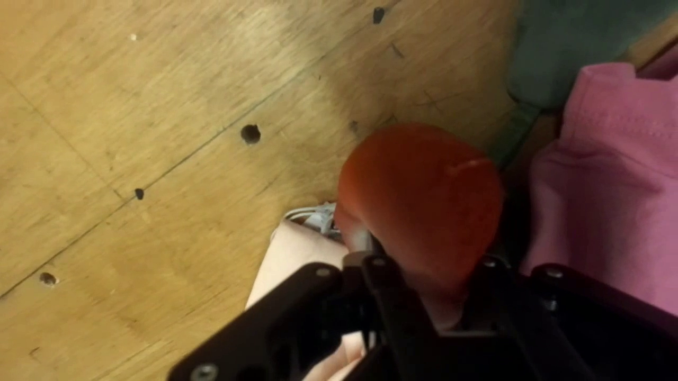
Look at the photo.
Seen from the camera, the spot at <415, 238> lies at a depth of 12.9 centimetres.
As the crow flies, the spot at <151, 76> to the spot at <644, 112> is 20.0 centimetres.
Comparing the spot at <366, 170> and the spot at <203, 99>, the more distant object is the spot at <203, 99>.
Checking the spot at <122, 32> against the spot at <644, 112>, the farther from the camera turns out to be the spot at <122, 32>.
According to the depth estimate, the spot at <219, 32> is 16.8 centimetres from the camera.
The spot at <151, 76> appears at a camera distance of 17.8 centimetres.
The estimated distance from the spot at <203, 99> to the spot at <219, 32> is 3.1 centimetres.
